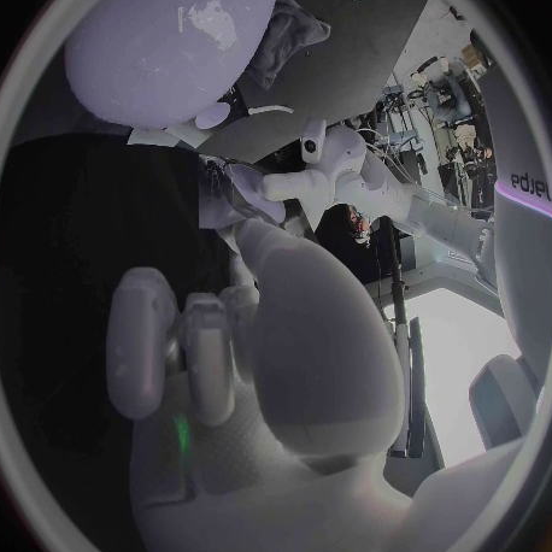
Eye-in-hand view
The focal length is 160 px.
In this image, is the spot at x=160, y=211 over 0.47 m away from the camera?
yes
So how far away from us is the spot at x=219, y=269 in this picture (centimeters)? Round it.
about 94 cm
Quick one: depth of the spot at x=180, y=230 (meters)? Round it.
about 0.69 m
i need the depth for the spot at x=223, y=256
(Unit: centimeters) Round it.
about 99 cm
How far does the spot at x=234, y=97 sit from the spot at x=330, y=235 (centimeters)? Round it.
about 252 cm
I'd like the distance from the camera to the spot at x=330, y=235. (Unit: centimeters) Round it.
about 257 cm
